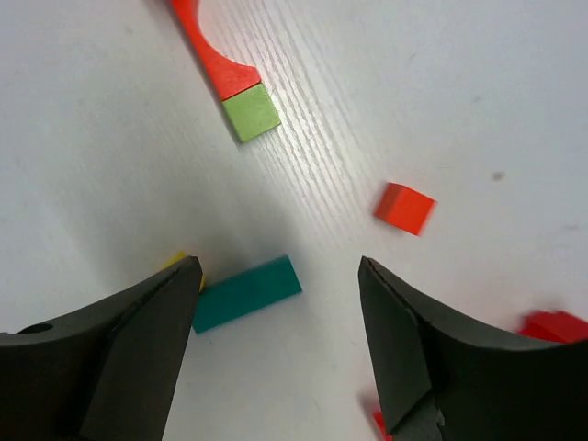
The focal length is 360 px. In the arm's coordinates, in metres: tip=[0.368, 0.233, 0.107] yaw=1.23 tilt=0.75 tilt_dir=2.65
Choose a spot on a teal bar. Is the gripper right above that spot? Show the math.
Teal bar: at (268, 284)
Spot straight below the gripper: (264, 230)
Error right in the picture ≈ 0.002 m
Error up in the picture ≈ -0.034 m
Picture right, in the arm's axes = (cos(yaw), sin(yaw)) = (cos(1.23), sin(1.23)) = (0.334, 0.942)
Picture up, in the arm's axes = (-sin(yaw), cos(yaw)) = (-0.942, 0.334)
Move = error right * picture right + error up * picture up = 0.002 * (0.334, 0.942) + (-0.034) * (-0.942, 0.334) = (0.033, -0.009) m
New position = tip + move = (0.368, 0.233) + (0.033, -0.009) = (0.401, 0.224) m
Length of the move = sqrt(0.033^2 + (-0.009)^2) = 0.034 m
Lined up (within 0.02 m)? 0.034 >= 0.02, so no
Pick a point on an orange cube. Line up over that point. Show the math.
Orange cube: at (402, 207)
Spot straight below the gripper: (264, 230)
Error right in the picture ≈ 0.086 m
Error up in the picture ≈ 0.018 m
Picture right, in the arm's axes = (cos(yaw), sin(yaw)) = (cos(1.23), sin(1.23)) = (0.334, 0.942)
Picture up, in the arm's axes = (-sin(yaw), cos(yaw)) = (-0.942, 0.334)
Move = error right * picture right + error up * picture up = 0.086 * (0.334, 0.942) + 0.018 * (-0.942, 0.334) = (0.012, 0.087) m
New position = tip + move = (0.368, 0.233) + (0.012, 0.087) = (0.380, 0.320) m
Length of the move = sqrt(0.012^2 + 0.087^2) = 0.088 m
Lined up before the move (within 0.02 m)? 0.088 >= 0.02, so no
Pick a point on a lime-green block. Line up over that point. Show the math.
Lime-green block: at (250, 109)
Spot straight below the gripper: (264, 230)
Error right in the picture ≈ -0.010 m
Error up in the picture ≈ 0.074 m
Picture right, in the arm's axes = (cos(yaw), sin(yaw)) = (cos(1.23), sin(1.23)) = (0.334, 0.942)
Picture up, in the arm's axes = (-sin(yaw), cos(yaw)) = (-0.942, 0.334)
Move = error right * picture right + error up * picture up = -0.010 * (0.334, 0.942) + 0.074 * (-0.942, 0.334) = (-0.073, 0.015) m
New position = tip + move = (0.368, 0.233) + (-0.073, 0.015) = (0.295, 0.248) m
Length of the move = sqrt((-0.073)^2 + 0.015^2) = 0.075 m
Lined up before the move (within 0.02 m)? 0.075 >= 0.02, so no
